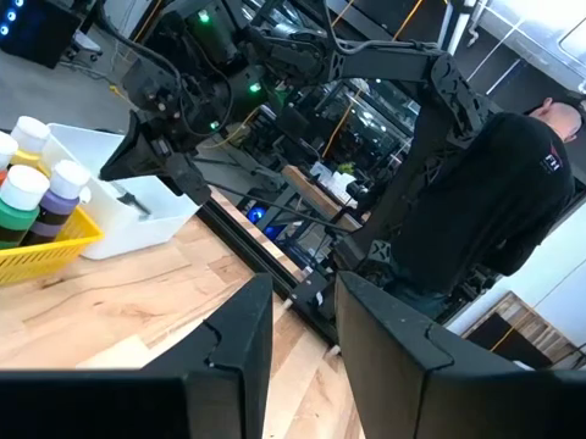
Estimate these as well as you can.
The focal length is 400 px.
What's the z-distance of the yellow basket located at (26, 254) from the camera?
Around 28.6 centimeters
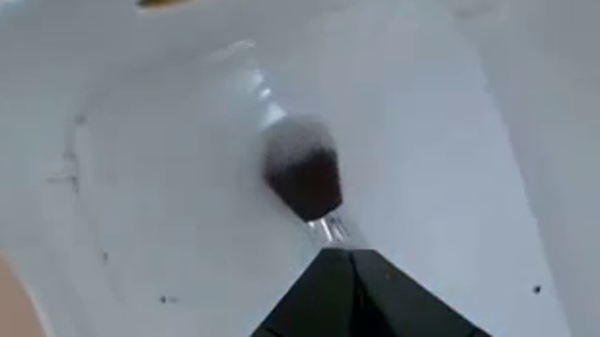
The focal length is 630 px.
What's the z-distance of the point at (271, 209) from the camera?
Around 18.1 centimeters
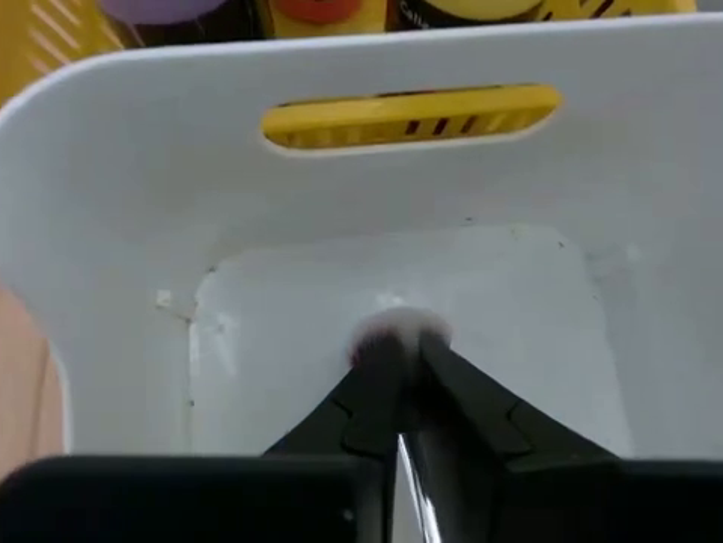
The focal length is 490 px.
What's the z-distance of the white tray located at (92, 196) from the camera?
Around 8.8 centimeters
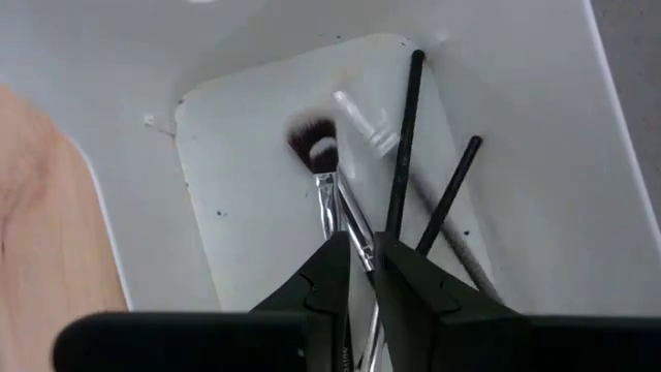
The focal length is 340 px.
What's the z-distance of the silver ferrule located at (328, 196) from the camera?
Around 13.9 centimeters
